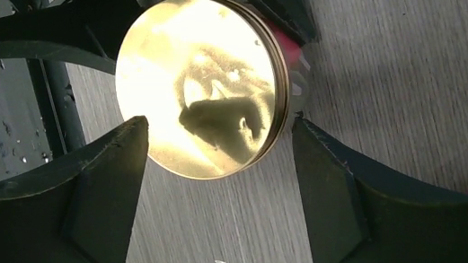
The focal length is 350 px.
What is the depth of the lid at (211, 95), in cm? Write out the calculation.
True size: about 8.0 cm
Edges: (151, 6), (256, 161)
Apparent size = sqrt((256 - 151)^2 + (161 - 6)^2) = 187 px
Depth = focal length * true size / apparent size = 350 * 8.0 / 187 = 15.0 cm
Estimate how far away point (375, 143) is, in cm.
19.2
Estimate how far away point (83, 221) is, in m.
0.08
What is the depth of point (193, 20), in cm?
14.7
